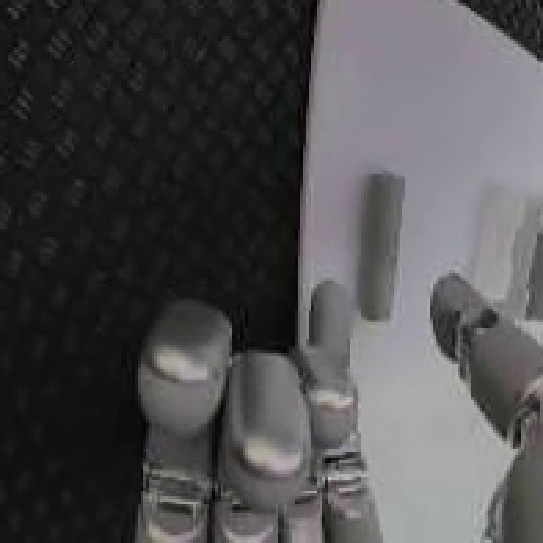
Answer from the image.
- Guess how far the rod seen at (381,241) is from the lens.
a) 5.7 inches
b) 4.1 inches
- a) 5.7 inches
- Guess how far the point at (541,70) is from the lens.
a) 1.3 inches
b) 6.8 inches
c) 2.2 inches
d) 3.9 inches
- b) 6.8 inches
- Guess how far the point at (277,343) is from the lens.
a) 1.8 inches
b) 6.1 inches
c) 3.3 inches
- b) 6.1 inches
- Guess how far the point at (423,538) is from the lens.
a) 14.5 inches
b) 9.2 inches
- b) 9.2 inches
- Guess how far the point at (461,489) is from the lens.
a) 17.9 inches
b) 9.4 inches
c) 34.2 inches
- b) 9.4 inches
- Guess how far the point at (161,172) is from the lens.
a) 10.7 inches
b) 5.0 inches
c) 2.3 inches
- b) 5.0 inches
